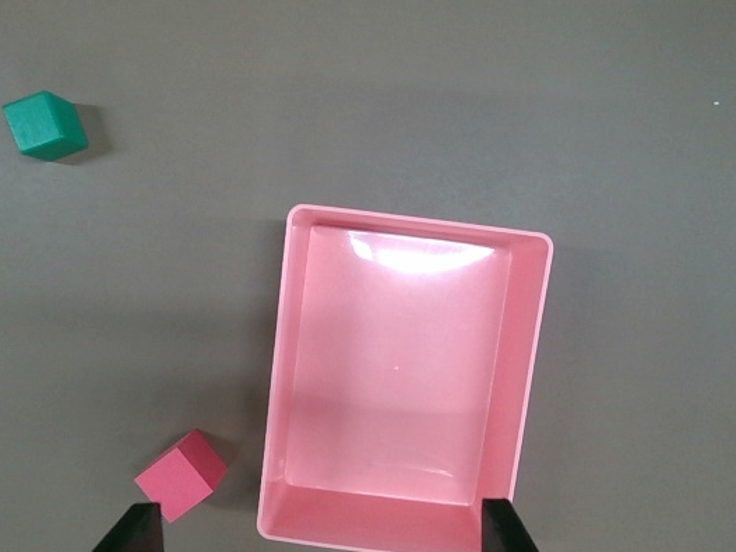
width (the green cube located at (45, 127)): 65 mm
distance the pink plastic rectangular bin located at (408, 316) to the green cube located at (45, 127): 412 mm
